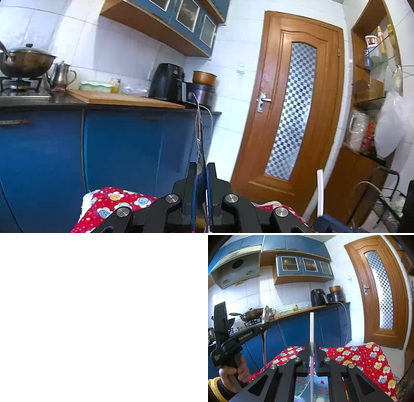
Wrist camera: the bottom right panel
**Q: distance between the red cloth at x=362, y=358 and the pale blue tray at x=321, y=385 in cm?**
22.7

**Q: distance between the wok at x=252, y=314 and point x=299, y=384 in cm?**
81.2

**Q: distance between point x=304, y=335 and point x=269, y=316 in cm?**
57.2

